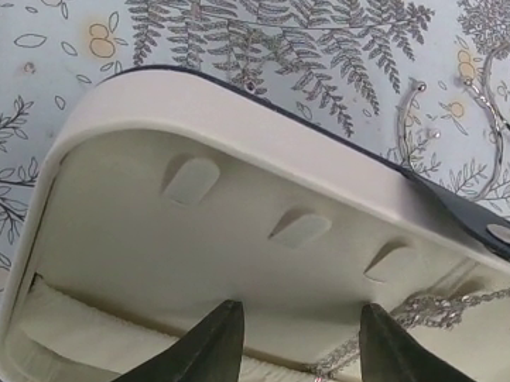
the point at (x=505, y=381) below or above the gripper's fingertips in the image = below
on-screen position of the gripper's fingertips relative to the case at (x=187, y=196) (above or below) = below
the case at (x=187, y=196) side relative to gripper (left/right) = left
